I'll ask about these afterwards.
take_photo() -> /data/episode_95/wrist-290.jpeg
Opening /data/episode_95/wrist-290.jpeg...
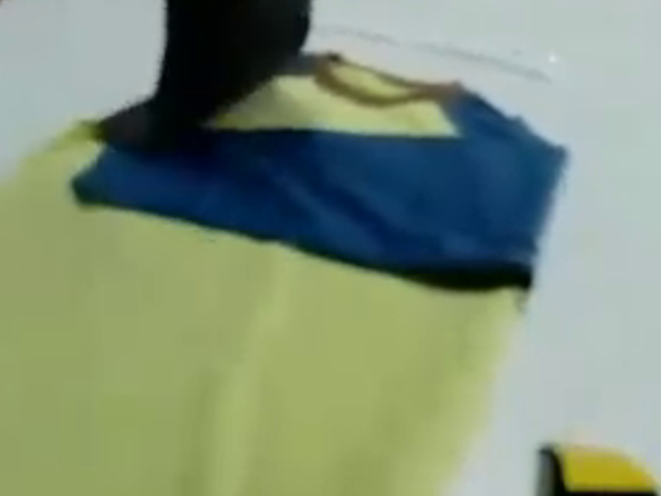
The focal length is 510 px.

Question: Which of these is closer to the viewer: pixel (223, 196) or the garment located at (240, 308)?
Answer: the garment located at (240, 308)

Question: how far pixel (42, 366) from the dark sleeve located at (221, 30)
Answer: 206 mm

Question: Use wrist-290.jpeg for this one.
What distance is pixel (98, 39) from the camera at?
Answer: 551 mm

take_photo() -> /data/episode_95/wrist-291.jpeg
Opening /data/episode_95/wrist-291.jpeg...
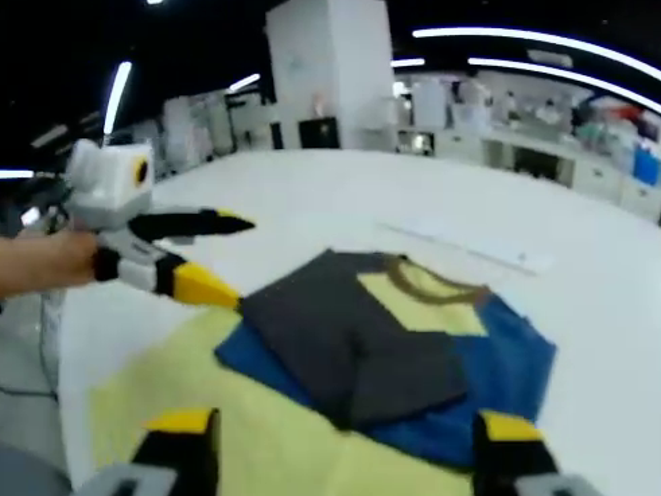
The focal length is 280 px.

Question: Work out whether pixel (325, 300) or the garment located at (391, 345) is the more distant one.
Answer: pixel (325, 300)

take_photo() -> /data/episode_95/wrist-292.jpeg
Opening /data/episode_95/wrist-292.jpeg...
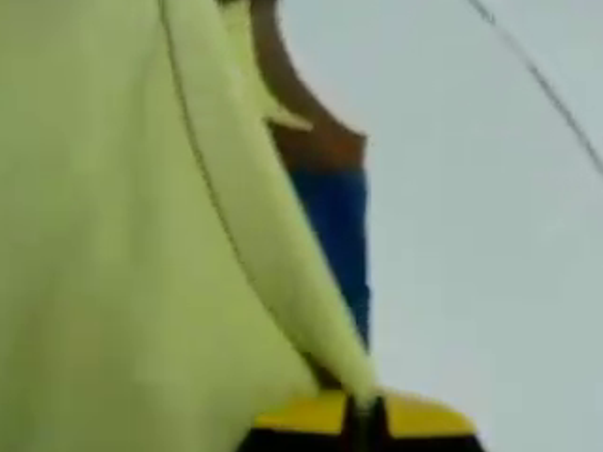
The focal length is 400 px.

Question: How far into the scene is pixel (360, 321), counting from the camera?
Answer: 132 mm

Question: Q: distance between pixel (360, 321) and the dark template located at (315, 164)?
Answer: 63 mm

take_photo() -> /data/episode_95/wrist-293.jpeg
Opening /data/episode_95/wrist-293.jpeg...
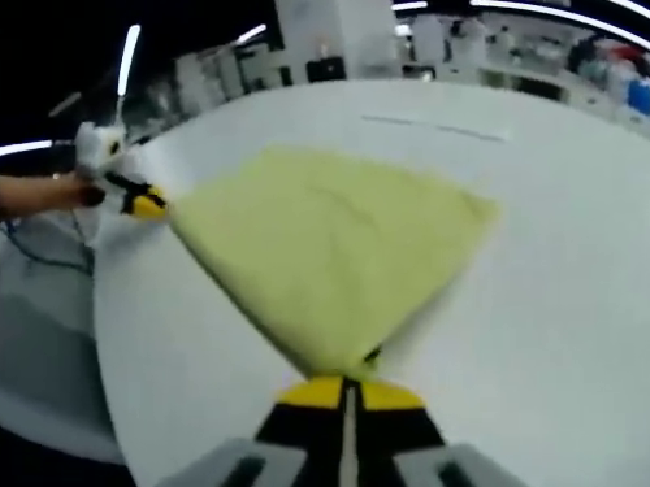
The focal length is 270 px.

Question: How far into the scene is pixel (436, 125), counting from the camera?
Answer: 421 mm

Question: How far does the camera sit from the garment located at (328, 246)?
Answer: 205 mm

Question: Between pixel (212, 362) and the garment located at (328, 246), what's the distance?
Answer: 119 mm

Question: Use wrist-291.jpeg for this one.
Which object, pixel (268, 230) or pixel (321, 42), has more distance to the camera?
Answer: pixel (321, 42)

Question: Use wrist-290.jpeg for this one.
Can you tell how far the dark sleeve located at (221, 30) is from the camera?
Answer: 265 mm

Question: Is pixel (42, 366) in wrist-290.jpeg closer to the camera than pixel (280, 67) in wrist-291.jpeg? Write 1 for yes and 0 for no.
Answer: 1

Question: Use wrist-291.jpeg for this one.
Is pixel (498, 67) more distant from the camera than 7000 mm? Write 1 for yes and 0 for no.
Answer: 0

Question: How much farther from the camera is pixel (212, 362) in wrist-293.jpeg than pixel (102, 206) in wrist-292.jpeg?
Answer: 34 mm

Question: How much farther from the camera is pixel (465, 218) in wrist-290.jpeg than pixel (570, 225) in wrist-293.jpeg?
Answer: 103 mm

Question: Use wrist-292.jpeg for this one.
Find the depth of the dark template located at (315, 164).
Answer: 156 mm

